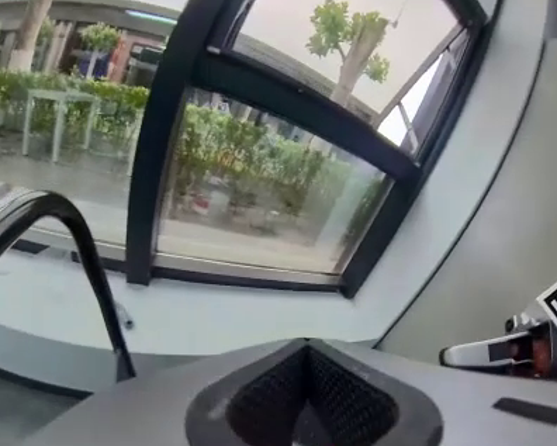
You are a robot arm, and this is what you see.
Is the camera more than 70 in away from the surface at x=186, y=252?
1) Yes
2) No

2

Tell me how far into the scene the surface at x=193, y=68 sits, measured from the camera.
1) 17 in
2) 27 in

1

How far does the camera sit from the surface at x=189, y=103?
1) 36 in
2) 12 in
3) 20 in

3

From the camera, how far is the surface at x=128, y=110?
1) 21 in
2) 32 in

1

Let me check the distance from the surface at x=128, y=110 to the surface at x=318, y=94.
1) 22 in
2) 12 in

1

